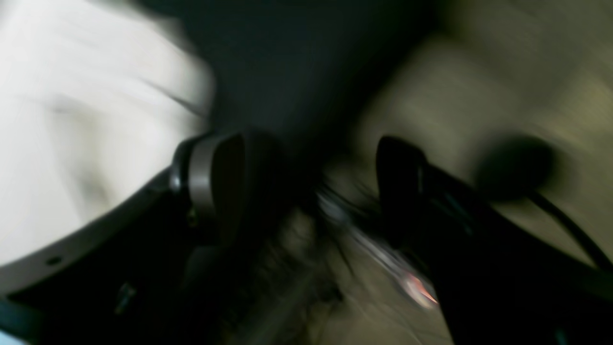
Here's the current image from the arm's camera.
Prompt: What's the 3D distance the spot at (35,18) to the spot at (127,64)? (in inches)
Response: 4.4 inches

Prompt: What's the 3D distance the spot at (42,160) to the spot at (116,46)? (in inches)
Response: 6.2 inches

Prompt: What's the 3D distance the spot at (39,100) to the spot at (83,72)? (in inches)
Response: 2.9 inches

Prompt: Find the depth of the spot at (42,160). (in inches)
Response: 9.2 inches

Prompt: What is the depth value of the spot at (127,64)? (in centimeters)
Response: 16.2 centimeters

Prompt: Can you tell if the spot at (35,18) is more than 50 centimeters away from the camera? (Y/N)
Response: N

